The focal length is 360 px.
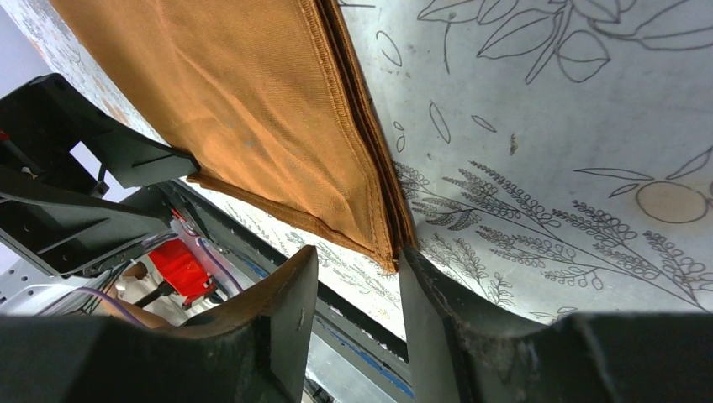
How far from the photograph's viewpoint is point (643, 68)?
0.209ft

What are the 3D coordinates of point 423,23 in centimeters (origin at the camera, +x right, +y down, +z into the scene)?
(1.5, -4.4, 8.7)

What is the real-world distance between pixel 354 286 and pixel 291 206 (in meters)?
0.071

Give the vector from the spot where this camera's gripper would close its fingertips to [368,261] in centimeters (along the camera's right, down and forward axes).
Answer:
(0.6, 1.2, 4.9)

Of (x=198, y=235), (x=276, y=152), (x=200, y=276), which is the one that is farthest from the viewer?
(x=200, y=276)

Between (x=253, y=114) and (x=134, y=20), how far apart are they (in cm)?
10.4

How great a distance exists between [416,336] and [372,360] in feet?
0.838

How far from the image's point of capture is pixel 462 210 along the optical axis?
4.75 inches

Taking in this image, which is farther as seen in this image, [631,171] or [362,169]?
[362,169]

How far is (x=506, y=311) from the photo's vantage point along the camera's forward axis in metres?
0.079

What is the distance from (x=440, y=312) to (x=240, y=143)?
0.533ft

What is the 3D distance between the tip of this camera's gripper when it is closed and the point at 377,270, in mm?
54

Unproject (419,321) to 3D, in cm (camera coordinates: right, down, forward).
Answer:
(1.5, 3.0, 9.3)

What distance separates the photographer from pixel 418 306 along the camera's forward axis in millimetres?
97

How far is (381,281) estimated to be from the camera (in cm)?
20.5

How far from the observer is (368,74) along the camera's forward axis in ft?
0.362

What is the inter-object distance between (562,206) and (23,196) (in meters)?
0.281

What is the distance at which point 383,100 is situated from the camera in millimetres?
113

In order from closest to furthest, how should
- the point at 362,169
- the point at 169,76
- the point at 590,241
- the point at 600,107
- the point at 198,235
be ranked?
the point at 600,107 < the point at 590,241 < the point at 362,169 < the point at 169,76 < the point at 198,235

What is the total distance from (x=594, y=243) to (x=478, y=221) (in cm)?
3.4

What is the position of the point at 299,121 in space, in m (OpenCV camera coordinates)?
(-0.024, -0.034, 0.145)

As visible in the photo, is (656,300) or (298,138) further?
(298,138)

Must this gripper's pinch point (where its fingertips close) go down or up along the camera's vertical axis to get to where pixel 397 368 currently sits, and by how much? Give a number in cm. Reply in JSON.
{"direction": "down", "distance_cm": 11.5}

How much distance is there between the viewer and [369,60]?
0.349ft

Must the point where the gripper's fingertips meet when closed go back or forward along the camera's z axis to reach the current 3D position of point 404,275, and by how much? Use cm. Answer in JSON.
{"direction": "back", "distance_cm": 2.4}

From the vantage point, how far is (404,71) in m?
0.100

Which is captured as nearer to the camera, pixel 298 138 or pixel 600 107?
pixel 600 107
